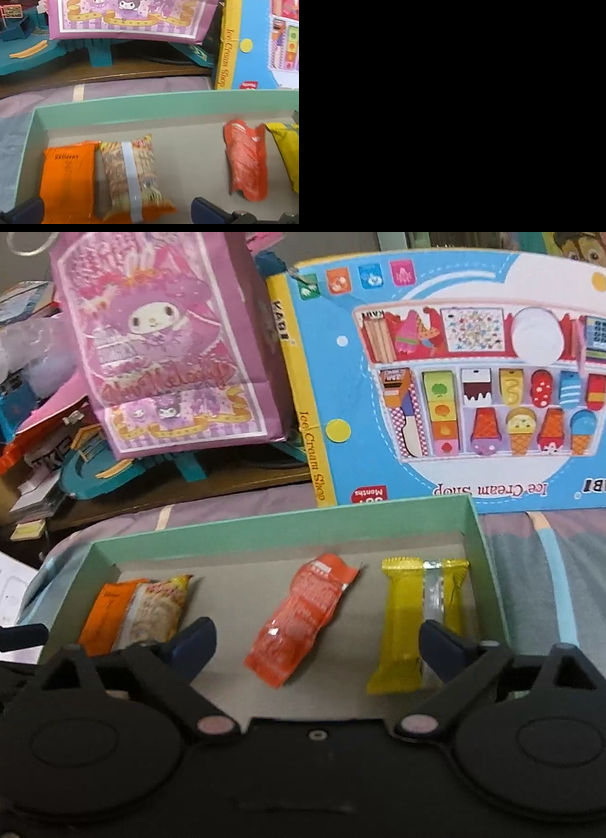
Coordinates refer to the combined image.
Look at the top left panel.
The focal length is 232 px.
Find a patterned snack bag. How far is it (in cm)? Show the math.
Position in the image: (132, 175)
Opposite edges: (128, 141), (141, 222)
Span in pixels = sqrt((141 - 128)^2 + (222 - 141)^2) = 82 px
True span ≈ 8.0 cm
Distance = focal length * true span / span in pixels = 232 * 8.0 / 82 = 22.6 cm
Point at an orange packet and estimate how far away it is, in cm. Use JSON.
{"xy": [67, 179], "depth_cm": 23.2}
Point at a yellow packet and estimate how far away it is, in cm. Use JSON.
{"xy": [293, 157], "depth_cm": 22.8}
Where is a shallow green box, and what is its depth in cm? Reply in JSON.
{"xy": [163, 101], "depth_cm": 26.5}
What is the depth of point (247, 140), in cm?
24.8
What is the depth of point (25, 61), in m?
0.302
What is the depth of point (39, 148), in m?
0.256
